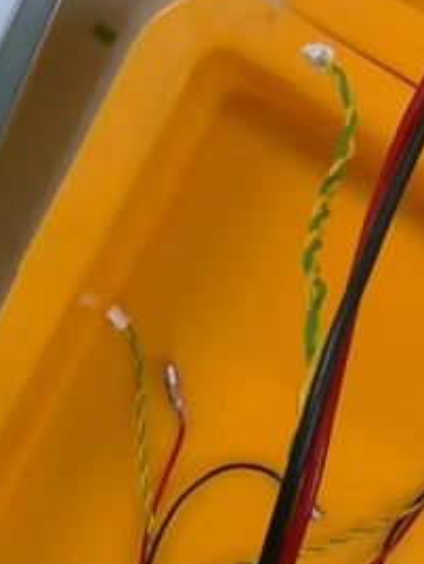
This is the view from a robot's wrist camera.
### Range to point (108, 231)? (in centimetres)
Around 22.6 cm.

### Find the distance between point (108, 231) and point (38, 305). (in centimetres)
About 2.8 cm, straight-line.

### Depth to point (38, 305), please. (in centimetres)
It's about 23.0 cm away.

